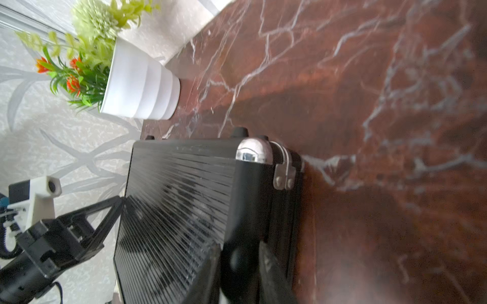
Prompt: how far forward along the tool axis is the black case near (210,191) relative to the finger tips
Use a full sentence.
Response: The fingertips would come level with the black case near (210,191) after a forward move of 3.8 cm.

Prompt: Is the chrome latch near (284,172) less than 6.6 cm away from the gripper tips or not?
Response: Yes.

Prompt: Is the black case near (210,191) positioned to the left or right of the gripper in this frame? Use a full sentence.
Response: To center on the black case near (210,191), the arm must translate left.

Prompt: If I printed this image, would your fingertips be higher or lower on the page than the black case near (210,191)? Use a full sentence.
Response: The fingertips are lower in the image.

